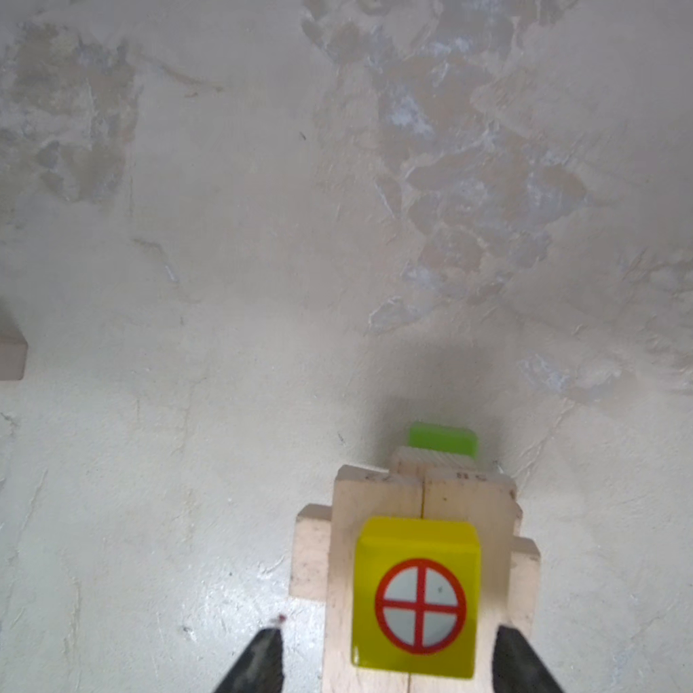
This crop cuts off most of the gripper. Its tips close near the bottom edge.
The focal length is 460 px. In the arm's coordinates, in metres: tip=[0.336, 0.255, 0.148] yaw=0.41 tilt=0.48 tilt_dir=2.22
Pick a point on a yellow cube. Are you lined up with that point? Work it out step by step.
Yellow cube: pixel (417, 558)
Spot straight below the gripper: (390, 634)
Error right in the image: about 0.006 m
Error up in the image: about 0.017 m
Image right, in the arm's axes = (cos(yaw), sin(yaw)) = (cos(0.41), sin(0.41)) = (0.917, 0.399)
Image up, in the arm's axes = (-sin(yaw), cos(yaw)) = (-0.399, 0.917)
Move = error right * image right + error up * image up = 0.006 * (0.917, 0.399) + 0.017 * (-0.399, 0.917) = (-0.001, 0.018) m
New position = tip + move = (0.336, 0.255) + (-0.001, 0.018) = (0.335, 0.273) m
Length of the move = sqrt((-0.001)^2 + 0.018^2) = 0.018 m
Lined up (within 0.02 m)? 0.018 < 0.02, so yes
